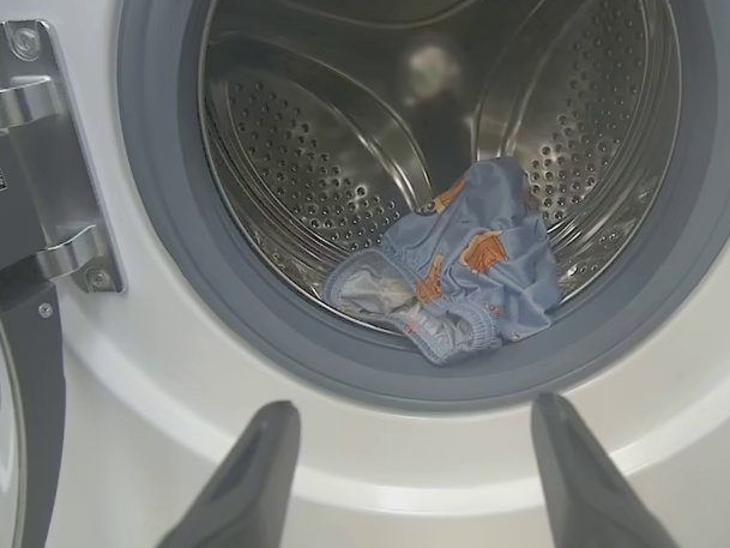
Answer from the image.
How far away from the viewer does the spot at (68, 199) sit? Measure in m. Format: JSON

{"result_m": 0.33}

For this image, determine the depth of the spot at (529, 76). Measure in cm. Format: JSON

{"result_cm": 62}

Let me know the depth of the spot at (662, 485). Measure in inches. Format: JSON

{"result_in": 15}

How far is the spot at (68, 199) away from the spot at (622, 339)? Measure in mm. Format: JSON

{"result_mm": 329}

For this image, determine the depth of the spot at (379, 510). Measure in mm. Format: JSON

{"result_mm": 405}

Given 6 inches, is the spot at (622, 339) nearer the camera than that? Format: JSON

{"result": false}

